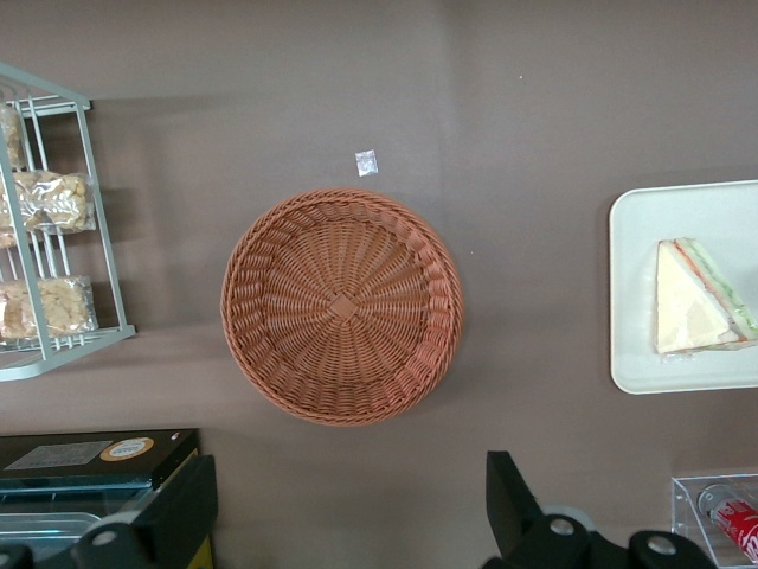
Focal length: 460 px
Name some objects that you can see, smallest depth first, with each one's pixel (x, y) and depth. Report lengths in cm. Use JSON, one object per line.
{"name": "packaged snack", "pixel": [66, 301], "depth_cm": 52.1}
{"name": "red soda bottle", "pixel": [724, 507], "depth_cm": 56.8}
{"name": "white square plate", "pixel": [723, 217], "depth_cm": 57.0}
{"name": "brown wicker basket", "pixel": [341, 306], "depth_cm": 60.2}
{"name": "clear plastic bin", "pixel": [687, 520], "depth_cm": 62.3}

